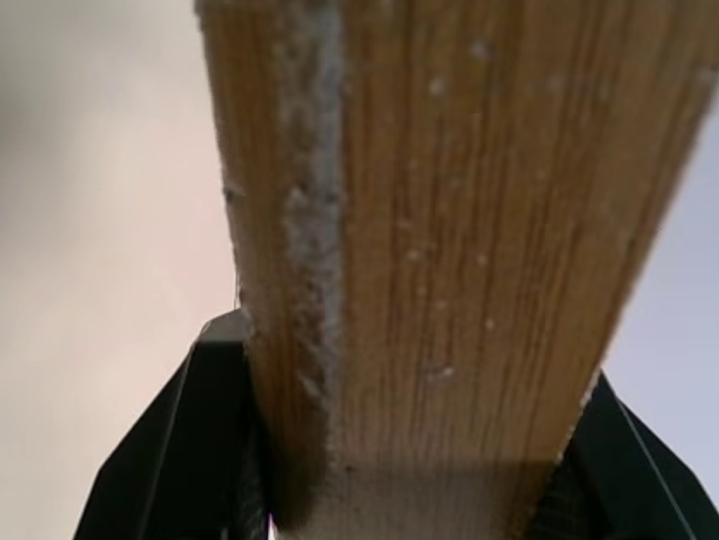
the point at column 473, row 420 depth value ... 2.4 in
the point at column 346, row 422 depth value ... 2.4 in
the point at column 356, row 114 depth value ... 2.1 in
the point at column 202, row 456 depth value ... 2.4 in
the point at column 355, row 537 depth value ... 2.9 in
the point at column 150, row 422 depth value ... 2.5 in
